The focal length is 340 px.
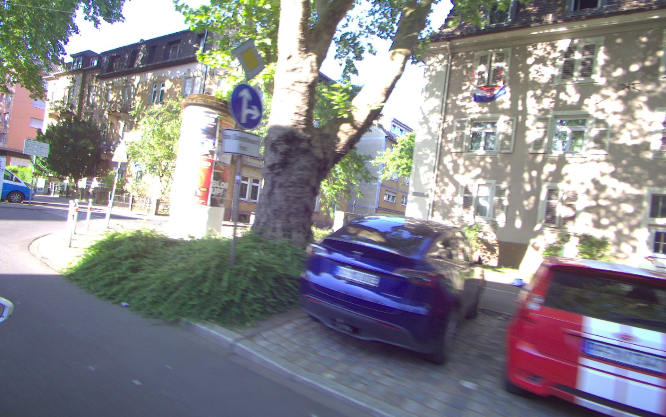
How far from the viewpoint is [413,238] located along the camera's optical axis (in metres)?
3.89

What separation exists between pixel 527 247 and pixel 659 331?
43.0 feet

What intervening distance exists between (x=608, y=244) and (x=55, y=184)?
4468cm

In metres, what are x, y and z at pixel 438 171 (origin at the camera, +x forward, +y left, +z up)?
(16.62, -5.08, 2.15)

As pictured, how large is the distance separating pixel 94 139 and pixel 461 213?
33.3 meters

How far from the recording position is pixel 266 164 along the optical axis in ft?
21.3

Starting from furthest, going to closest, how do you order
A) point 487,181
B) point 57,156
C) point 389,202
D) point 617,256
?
point 389,202 > point 57,156 > point 487,181 > point 617,256

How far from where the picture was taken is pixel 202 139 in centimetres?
917

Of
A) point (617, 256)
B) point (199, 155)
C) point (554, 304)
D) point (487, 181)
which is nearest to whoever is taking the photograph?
point (554, 304)

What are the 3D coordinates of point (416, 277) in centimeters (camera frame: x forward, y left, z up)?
(352, -85, -59)

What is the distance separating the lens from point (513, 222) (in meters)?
14.8

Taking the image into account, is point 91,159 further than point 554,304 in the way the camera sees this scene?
Yes

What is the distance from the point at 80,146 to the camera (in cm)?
2976

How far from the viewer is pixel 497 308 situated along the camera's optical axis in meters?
7.28

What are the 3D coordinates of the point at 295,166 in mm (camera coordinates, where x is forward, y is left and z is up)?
(6386, 738, 925)

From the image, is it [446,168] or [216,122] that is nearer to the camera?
[216,122]

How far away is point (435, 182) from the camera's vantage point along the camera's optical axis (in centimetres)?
1661

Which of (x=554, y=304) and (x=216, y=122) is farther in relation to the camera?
(x=216, y=122)

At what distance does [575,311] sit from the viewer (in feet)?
9.84

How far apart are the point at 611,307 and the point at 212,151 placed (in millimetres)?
8836

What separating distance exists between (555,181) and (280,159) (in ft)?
42.1

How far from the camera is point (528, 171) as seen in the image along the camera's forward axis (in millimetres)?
14684

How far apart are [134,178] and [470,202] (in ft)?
78.4
